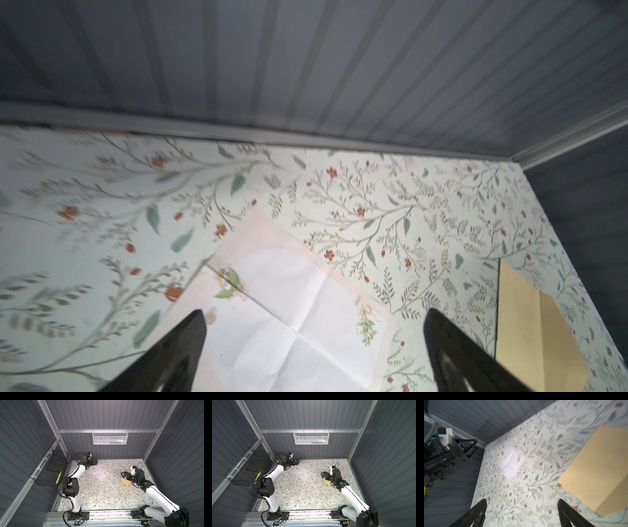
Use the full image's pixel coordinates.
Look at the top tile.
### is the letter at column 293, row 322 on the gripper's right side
no

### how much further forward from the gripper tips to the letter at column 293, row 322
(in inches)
4.2 inches or so.

